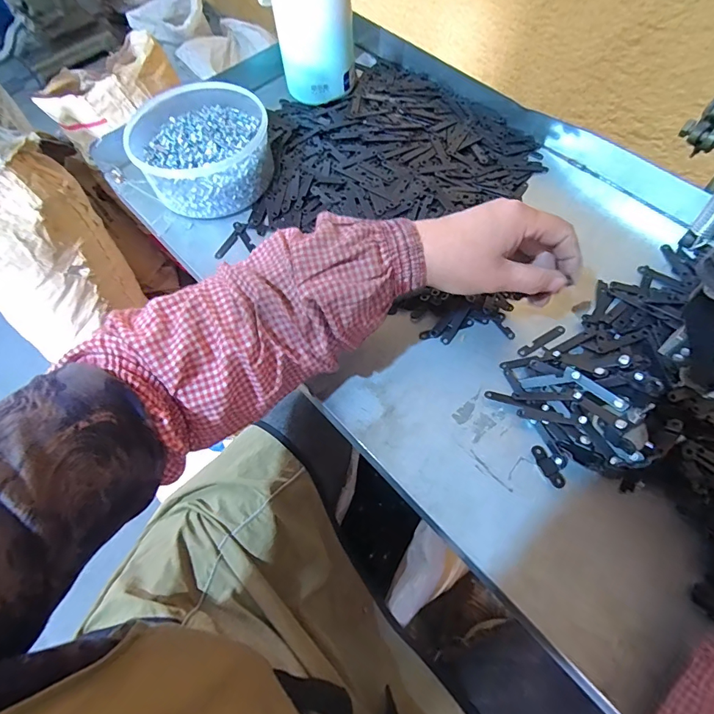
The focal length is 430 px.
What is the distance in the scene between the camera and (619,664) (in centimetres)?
27.6

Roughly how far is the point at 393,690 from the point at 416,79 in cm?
72.3

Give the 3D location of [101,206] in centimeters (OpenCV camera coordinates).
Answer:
(-77.8, -45.8, 130.2)

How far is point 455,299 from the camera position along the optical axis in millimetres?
399

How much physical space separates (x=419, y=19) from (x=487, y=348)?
1.515 metres

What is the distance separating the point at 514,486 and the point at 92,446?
0.942 feet

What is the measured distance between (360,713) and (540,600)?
24.3cm

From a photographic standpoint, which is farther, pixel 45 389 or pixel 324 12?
pixel 324 12

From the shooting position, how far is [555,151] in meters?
0.496

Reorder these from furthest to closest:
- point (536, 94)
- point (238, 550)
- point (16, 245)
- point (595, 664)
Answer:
point (536, 94) → point (16, 245) → point (238, 550) → point (595, 664)

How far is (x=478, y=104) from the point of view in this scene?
1.740 feet

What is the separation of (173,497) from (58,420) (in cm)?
36.7

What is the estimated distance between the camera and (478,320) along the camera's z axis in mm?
402

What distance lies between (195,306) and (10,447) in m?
0.126

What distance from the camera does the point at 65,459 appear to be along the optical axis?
21.4cm

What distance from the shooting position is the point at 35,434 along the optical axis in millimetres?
214

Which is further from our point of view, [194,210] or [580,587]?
[194,210]

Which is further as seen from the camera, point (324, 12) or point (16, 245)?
point (16, 245)

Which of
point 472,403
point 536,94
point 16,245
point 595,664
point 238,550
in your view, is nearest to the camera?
point 595,664

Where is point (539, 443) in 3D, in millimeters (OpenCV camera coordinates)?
(146, 70, 343)

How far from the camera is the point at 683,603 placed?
29.0 cm

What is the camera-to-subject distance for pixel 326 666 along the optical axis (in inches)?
17.05

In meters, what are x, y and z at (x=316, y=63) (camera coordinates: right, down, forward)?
(-0.049, -0.355, 0.517)
